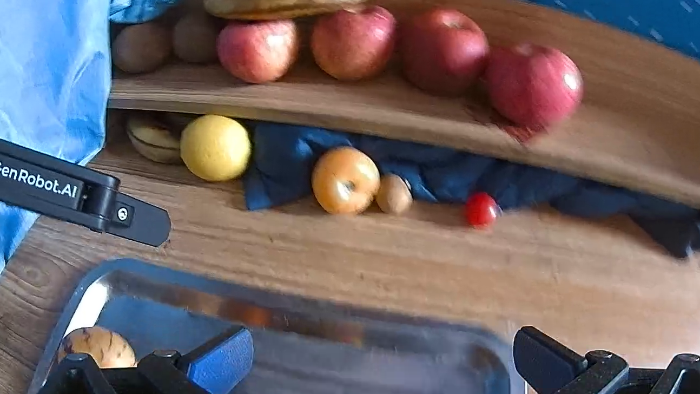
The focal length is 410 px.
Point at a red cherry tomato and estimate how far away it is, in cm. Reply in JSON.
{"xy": [481, 210], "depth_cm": 29.5}
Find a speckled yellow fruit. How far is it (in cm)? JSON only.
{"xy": [214, 144], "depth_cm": 29.0}
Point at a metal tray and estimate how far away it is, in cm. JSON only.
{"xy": [334, 371], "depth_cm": 22.9}
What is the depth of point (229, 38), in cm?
26.4
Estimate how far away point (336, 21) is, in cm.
26.6
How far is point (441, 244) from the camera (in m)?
0.295
